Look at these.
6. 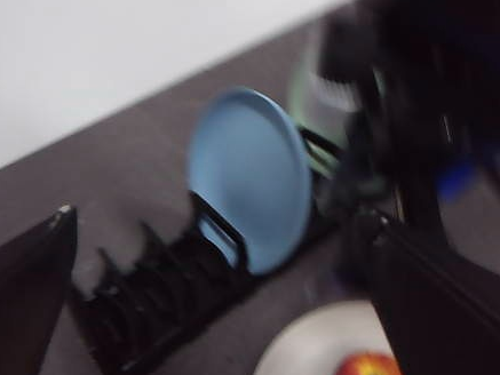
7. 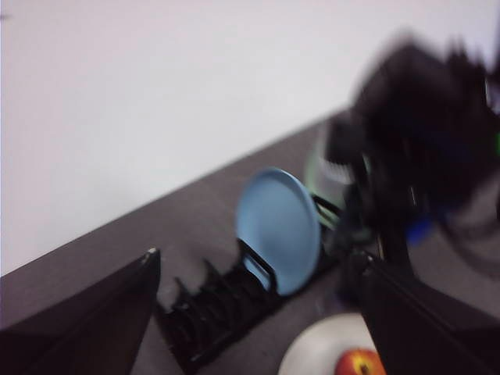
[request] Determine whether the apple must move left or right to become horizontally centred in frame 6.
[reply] Left
